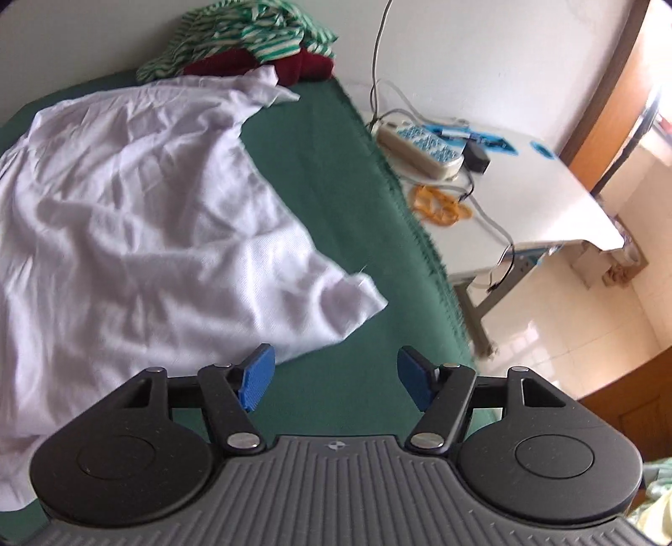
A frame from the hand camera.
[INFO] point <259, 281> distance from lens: 0.195 meters.
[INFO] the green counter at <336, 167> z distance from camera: 0.290 meters.
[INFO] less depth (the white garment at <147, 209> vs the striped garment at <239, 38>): The white garment.
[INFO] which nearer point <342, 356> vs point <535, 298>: Point <342, 356>.
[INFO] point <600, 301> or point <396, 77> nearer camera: Point <396, 77>.
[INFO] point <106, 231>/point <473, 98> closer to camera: Point <106, 231>.
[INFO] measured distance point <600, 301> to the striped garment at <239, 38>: 2.041 meters.
